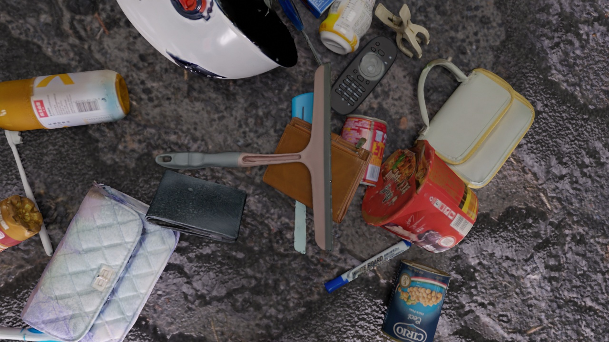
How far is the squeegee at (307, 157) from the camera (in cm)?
59.7
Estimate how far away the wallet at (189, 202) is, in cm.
58.8
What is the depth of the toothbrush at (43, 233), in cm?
58.7
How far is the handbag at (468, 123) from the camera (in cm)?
65.2
